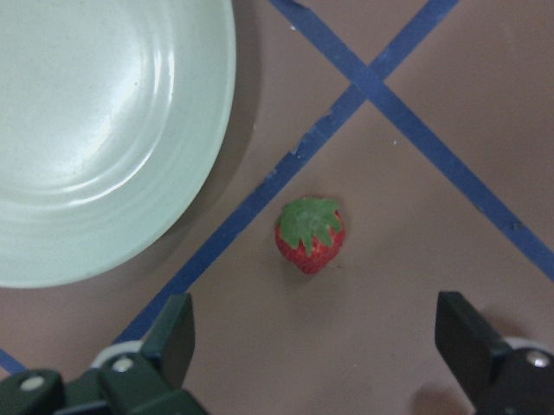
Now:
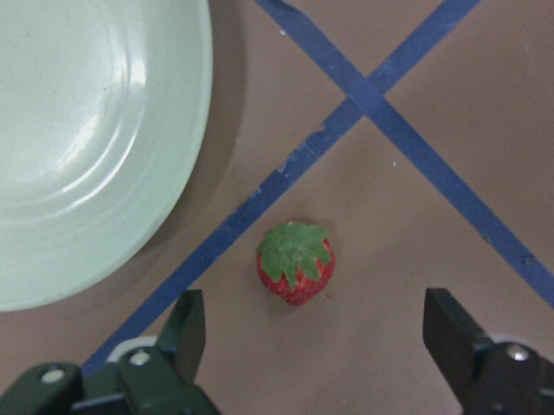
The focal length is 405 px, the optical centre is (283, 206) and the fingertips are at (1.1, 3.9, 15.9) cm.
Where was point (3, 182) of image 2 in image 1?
[44, 171]
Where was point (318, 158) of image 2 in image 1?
[327, 140]
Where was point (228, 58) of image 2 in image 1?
[245, 52]
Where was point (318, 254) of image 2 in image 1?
[331, 223]
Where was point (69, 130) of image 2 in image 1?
[104, 122]
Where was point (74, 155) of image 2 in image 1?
[108, 144]
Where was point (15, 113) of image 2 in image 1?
[55, 108]
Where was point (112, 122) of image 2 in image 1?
[142, 113]
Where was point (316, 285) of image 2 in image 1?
[330, 251]
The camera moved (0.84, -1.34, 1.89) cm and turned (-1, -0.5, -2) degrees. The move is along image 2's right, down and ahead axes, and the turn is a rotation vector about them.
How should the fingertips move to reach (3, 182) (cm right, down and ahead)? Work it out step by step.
Same point in image 1: (44, 171)
Lens distortion: small
Without the rotation = (44, 171) rotated by (1, 0.5, 2) degrees = (50, 156)
Parallax in x = 50 - 3 = 47 px
Pixels from centre = 50 - 283 = -233 px
Depth = (focal length * move right - pixels from centre * move ahead) / parallax = (405 * 0.84 - (-233) * 1.89) / 47 = (340.2 - (-440.37)) / 47 = 780.57 / 47 = 16.6 cm
Right of the camera = (x - centre x) * depth / focal length = (3 - 283) * 16.6 / 405 = -11.5 cm
Down from the camera = (y - centre y) * depth / focal length = (182 - 206) * 16.6 / 405 = -1.0 cm
Offset = (right, down, depth) - fingertips = (-11.5, -1.0, 16.6) - (1.1, 3.9, 15.9) = (-12.6, -4.9, 0.7) cm
Between the fingers? no
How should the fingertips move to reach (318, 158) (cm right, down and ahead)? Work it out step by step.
Same point in image 1: (327, 140)
Lens distortion: small
Without the rotation = (327, 140) rotated by (1, 0.5, 2) degrees = (333, 134)
Parallax in y = 134 - 158 = -24 px
Pixels from centre = 134 - 206 = -72 px
Depth = (focal length * move down - pixels from centre * move ahead) / parallax = (405 * (-1.34) - (-72) * 1.89) / (-24) = (-542.7 - (-136.08)) / (-24) = -406.62 / (-24) = 16.9 cm
Right of the camera = (x - centre x) * depth / focal length = (318 - 283) * 16.9 / 405 = 1.5 cm
Down from the camera = (y - centre y) * depth / focal length = (158 - 206) * 16.9 / 405 = -2.0 cm
Offset = (right, down, depth) - fingertips = (1.5, -2.0, 16.9) - (1.1, 3.9, 15.9) = (0.4, -5.9, 1.0) cm
Between the fingers? no
